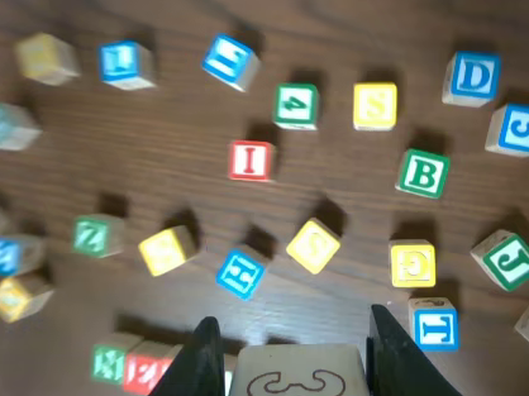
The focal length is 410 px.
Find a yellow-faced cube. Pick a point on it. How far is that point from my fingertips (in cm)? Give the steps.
Where the fingertips would meet: at (281, 346), depth ≈ 9.5 cm
Yellow-faced cube: at (313, 247), depth ≈ 30.9 cm
Ahead = object depth - fingertip depth = 30.9 - 9.5 = 21.4 cm
Right of the fingertips ≈ 2.4 cm
Down from the fingertips ≈ 0.4 cm
Straight-line distance = √(ahead² + right² + down²) = √(21.4² + 2.4² + 0.4²) = 21.5 cm
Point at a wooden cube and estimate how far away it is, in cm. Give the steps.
Pixel: (299, 381)
Edges: (233, 384), (366, 384)
Apparent size = 366 - 233 = 133 px
Physical size ≈ 2.7 cm
Depth = focal length × physical size / apparent size = 410 × 2.7 / 133 = 8.3 cm
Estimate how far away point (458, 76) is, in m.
0.287
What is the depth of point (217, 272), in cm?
35.4
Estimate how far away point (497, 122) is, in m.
0.295
